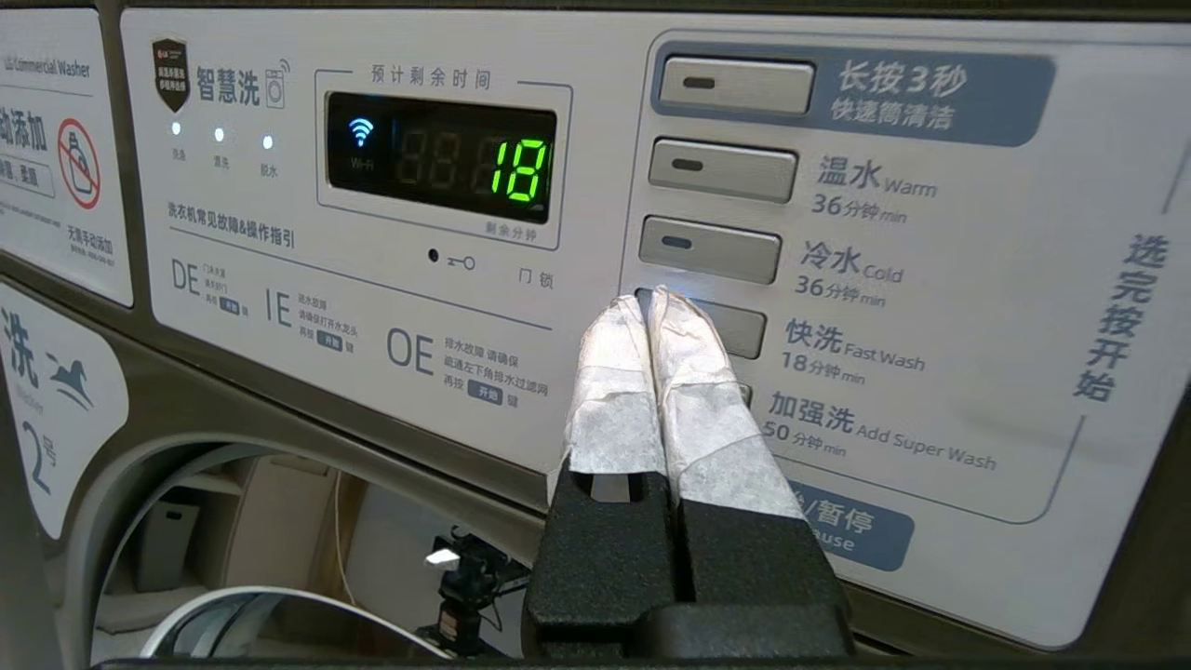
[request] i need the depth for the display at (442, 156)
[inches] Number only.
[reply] 6.5
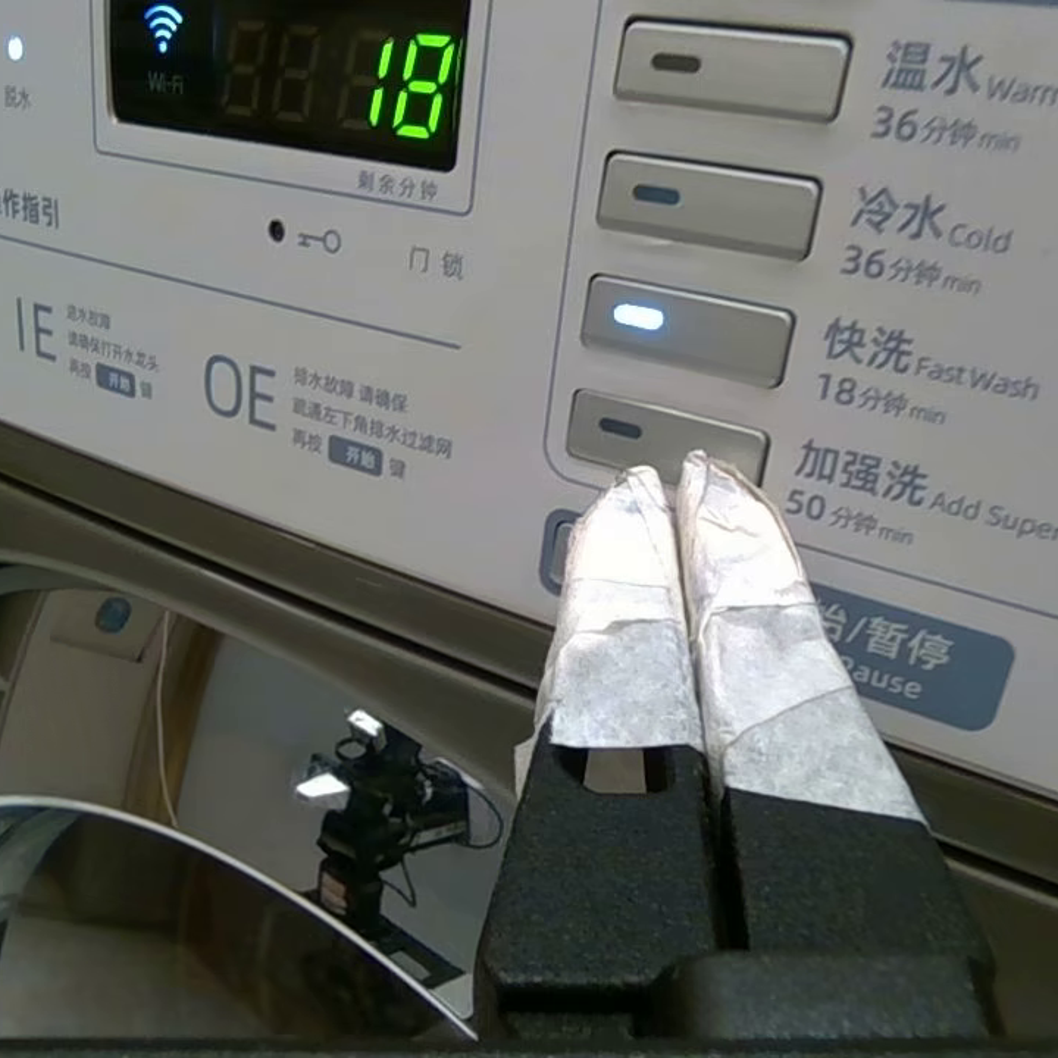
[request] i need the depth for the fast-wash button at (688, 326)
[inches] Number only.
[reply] 5.8
